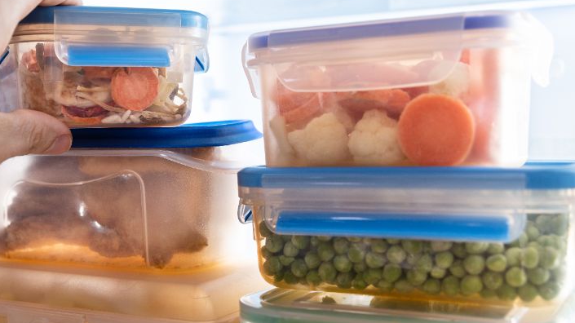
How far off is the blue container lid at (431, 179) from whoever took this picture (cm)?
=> 62 centimeters or so.
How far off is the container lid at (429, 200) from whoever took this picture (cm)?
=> 62 centimeters or so.
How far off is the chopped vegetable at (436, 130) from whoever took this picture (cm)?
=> 62 centimeters or so.
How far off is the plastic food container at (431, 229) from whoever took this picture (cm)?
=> 62 centimeters or so.
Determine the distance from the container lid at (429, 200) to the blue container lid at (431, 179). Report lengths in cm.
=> I get 1 centimeter.
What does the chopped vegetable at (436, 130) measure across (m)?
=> It measures about 0.04 meters.
